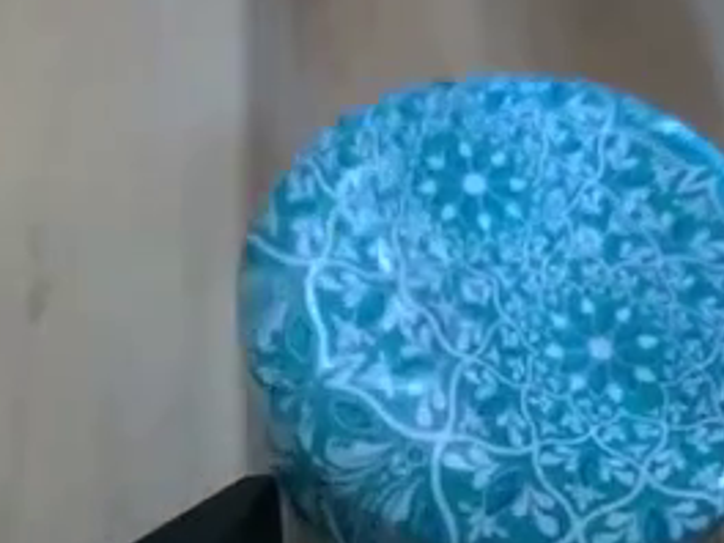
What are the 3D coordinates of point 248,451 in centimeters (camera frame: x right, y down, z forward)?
(-1.5, 2.5, 12.4)

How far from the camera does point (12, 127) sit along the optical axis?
15.7cm

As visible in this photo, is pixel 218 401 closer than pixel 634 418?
No

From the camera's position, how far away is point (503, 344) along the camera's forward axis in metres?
0.09

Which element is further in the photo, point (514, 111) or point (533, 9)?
point (533, 9)

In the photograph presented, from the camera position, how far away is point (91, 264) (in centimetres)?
14.1

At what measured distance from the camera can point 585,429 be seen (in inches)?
3.26

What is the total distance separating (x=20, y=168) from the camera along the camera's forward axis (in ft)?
0.50

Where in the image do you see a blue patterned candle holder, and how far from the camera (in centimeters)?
(522, 333), 8.9 centimeters

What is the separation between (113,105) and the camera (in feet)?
0.52

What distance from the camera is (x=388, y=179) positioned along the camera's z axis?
3.83 inches

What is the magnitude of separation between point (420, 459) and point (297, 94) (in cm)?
9.4

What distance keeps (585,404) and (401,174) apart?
3.2cm

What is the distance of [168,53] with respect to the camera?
16.6 centimetres

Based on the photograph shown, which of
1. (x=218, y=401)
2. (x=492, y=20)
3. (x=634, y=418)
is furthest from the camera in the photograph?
(x=492, y=20)

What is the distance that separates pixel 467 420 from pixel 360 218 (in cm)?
2.5

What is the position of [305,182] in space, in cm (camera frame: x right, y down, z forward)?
(-0.6, -0.9, 9.7)

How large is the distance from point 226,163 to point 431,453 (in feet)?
0.27
